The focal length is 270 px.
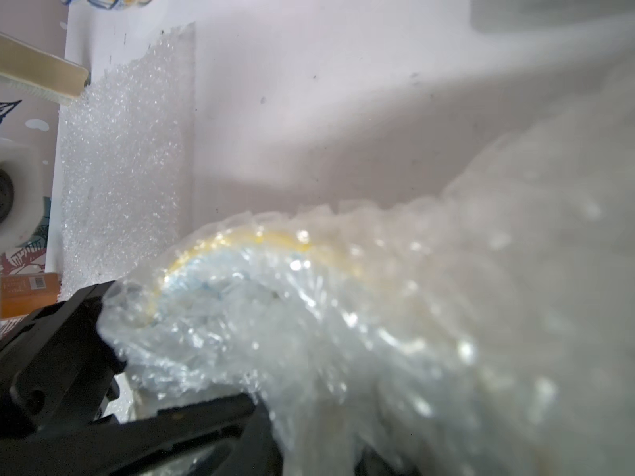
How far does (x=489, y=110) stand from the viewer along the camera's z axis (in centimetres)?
9.2

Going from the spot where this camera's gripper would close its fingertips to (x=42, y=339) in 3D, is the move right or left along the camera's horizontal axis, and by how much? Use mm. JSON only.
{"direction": "left", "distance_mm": 96}

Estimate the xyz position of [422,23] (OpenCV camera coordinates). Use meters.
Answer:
(0.042, -0.079, 0.105)

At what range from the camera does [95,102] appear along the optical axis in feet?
1.030

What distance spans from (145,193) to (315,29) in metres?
0.194

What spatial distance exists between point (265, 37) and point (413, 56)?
9.5 cm

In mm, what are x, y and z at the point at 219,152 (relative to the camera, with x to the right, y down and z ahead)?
(-66, -54, 179)

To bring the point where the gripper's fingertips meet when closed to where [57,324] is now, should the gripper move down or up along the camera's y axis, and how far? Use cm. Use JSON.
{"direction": "up", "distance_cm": 2.0}

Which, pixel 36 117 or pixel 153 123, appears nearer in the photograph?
pixel 153 123

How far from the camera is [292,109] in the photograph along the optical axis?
143mm

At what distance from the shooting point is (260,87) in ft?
0.515

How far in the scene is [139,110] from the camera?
24.9 centimetres

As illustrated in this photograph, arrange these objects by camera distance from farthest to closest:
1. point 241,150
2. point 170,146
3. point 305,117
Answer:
point 170,146, point 241,150, point 305,117

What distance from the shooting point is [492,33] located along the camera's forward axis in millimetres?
92

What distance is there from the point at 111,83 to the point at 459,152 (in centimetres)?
36.4

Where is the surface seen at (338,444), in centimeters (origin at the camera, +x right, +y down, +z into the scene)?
(0.6, 5.3, 7.4)

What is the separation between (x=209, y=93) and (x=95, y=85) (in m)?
0.247

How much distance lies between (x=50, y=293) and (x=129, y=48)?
329mm

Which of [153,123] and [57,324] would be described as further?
[153,123]

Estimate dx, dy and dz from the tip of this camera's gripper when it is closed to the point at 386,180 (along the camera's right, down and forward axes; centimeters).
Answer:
(2.8, -7.3, 1.6)

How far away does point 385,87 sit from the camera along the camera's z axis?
0.113 m

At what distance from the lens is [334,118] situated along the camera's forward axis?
127 mm

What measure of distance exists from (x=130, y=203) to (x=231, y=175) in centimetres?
14.8

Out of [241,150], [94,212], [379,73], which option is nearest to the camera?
[379,73]

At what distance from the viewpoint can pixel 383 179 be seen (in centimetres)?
11.2

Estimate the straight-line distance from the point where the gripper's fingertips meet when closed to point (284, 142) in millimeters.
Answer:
112

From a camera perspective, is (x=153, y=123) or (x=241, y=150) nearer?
(x=241, y=150)
